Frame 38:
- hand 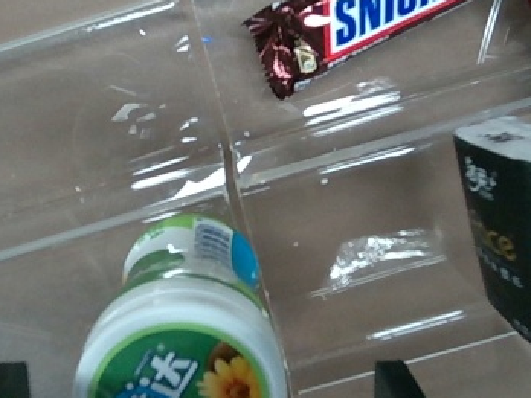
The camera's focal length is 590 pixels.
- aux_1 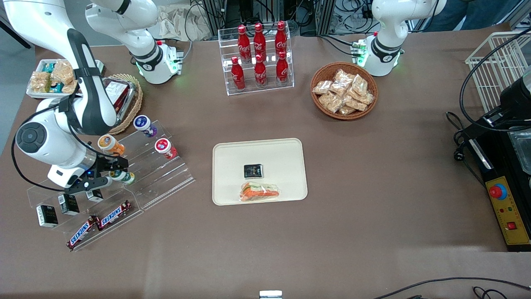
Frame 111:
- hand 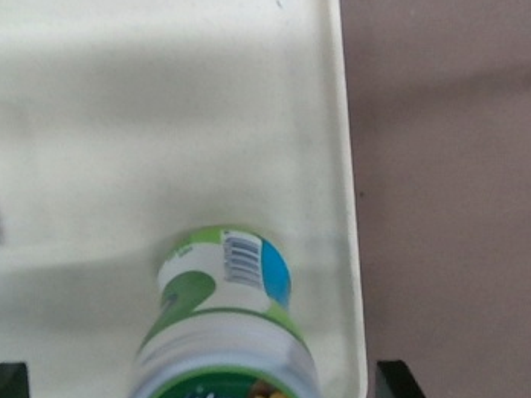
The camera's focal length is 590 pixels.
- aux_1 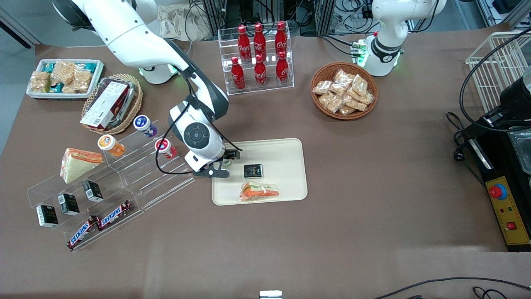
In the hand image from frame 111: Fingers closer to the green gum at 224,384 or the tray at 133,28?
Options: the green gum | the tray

the green gum

